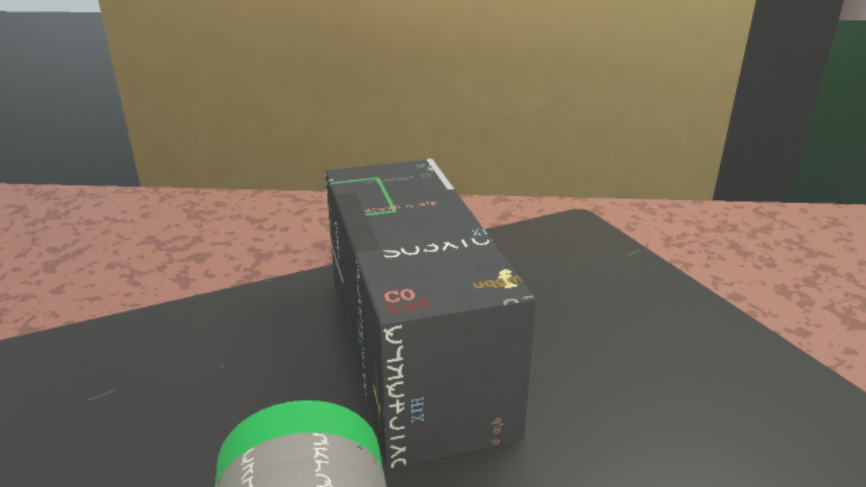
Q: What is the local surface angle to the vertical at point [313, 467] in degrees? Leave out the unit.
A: 78
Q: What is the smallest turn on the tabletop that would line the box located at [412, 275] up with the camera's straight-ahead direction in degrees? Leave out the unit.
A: 16
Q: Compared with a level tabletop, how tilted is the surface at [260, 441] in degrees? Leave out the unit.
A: 22
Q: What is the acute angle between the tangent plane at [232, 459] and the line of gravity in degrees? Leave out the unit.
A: 44
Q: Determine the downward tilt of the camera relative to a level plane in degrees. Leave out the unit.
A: 29
